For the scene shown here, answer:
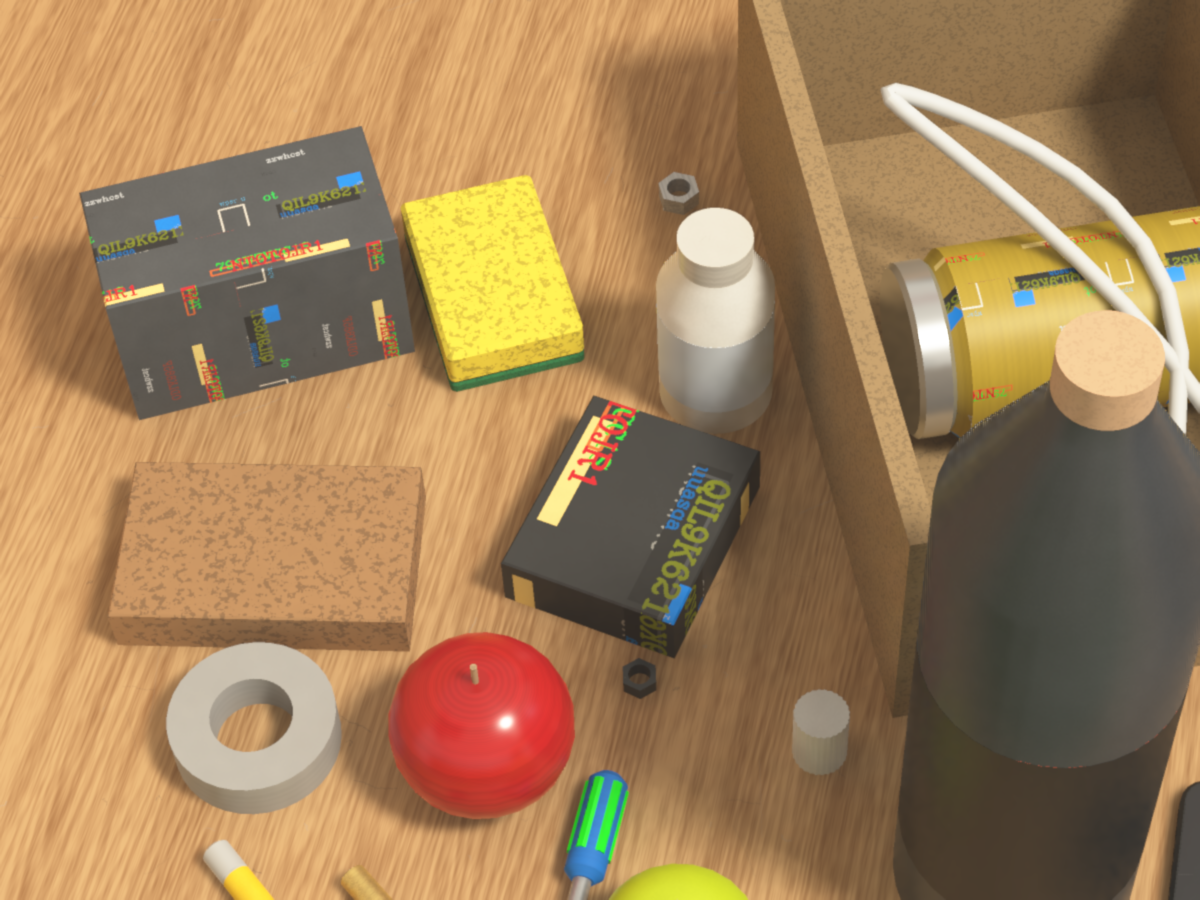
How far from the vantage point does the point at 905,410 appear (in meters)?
1.09

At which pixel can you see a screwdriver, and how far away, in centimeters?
(595,831), 99.4 centimeters

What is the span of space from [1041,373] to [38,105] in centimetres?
48.6

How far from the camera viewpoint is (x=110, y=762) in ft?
3.40

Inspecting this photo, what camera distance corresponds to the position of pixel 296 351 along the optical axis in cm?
112.4

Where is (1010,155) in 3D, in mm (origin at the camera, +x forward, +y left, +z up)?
(1195, -182, 131)

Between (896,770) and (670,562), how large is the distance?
11.8 centimetres

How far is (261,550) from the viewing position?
1.06m

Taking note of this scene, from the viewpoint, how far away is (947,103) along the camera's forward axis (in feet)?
3.50

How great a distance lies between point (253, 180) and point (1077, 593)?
0.46 meters

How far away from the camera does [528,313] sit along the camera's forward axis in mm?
1126

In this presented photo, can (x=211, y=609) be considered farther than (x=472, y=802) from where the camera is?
Yes

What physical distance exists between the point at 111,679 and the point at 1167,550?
0.46 m

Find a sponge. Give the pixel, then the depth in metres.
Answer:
[492,283], 1.136 metres

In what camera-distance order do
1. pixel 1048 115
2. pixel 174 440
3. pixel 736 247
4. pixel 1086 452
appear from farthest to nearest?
1. pixel 1048 115
2. pixel 174 440
3. pixel 736 247
4. pixel 1086 452

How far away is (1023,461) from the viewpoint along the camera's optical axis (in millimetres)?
771

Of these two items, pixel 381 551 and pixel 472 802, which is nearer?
pixel 472 802

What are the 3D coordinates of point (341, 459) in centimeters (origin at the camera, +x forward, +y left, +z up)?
(111.6, 10.7, -0.4)

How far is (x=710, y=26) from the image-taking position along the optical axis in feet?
4.11
